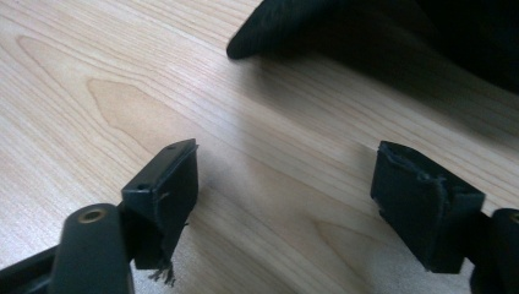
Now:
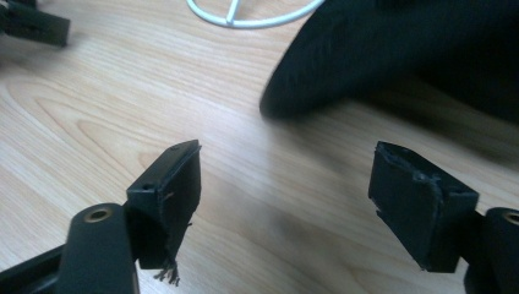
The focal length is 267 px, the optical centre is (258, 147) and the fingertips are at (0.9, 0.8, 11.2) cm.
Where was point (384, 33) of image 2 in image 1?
out of view
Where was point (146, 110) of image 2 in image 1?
[103, 33]
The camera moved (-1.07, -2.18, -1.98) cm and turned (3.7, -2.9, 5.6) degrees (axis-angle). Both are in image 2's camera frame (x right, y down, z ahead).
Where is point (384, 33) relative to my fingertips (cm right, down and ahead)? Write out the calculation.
Match in image 1: out of view, so can't triangulate
Depth by eye ≈ 10.6 cm
Right of the camera = (x − centre x) × depth / focal length = (384 − 258) × 10.6 / 267 = 5.0 cm
Down from the camera = (y − centre y) × depth / focal length = (33 − 147) × 10.6 / 267 = -4.5 cm
From the fingertips = (right, down, depth) − fingertips = (5.0, -4.5, 10.6) − (0.9, 0.8, 11.2) = (4.1, -5.3, -0.6) cm
Between the fingers? no
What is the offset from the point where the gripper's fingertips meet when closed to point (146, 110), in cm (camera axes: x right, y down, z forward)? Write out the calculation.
Match in image 1: (103, 33)
Lens distortion: small
Without the rotation = (103, 33) rotated by (-3.7, 2.9, -5.6) degrees = (115, 70)
Parallax in y = 70 − 110 = -40 px
Pixels from centre = 70 − 147 = -77 px
Depth = (focal length × move down − pixels from centre × move ahead) / parallax = (267 × (-2.18) − (-77) × (-1.98)) / (-40) = (-582.06 − 152.46) / (-40) = -734.52 / (-40) = 18.4 cm
Right of the camera = (x − centre x) × depth / focal length = (146 − 258) × 18.4 / 267 = -7.7 cm
Down from the camera = (y − centre y) × depth / focal length = (110 − 147) × 18.4 / 267 = -2.5 cm
From the fingertips = (right, down, depth) − fingertips = (-7.7, -2.5, 18.4) − (0.9, 0.8, 11.2) = (-8.6, -3.3, 7.2) cm
Between the fingers? no
